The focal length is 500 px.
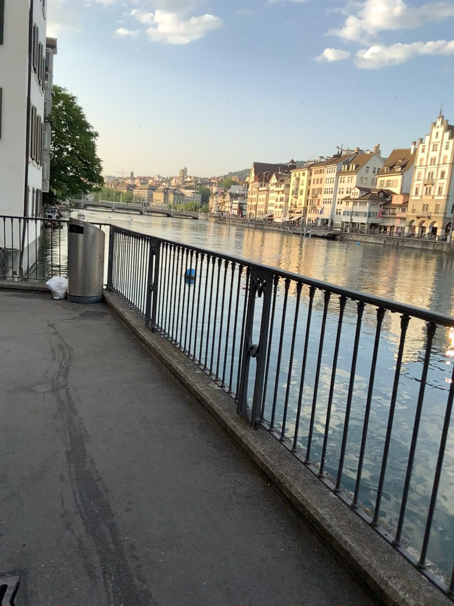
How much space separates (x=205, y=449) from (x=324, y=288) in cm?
131

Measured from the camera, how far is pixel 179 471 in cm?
279

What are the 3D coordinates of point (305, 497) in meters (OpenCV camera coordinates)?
(0.36, 0.93, 2.38)

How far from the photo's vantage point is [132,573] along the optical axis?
2.00m

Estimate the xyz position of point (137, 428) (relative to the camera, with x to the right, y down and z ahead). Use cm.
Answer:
(-59, 83, 328)

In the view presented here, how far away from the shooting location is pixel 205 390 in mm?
3645

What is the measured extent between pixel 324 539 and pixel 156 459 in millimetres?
1072

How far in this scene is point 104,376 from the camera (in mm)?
4180

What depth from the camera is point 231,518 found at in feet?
7.86

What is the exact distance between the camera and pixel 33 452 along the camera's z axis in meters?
2.86

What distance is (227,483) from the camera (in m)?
2.70

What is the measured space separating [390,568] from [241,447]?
4.03 feet

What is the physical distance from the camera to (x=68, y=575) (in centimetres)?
197

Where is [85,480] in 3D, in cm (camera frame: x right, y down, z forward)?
(-74, 93, 262)

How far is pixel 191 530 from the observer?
7.50ft
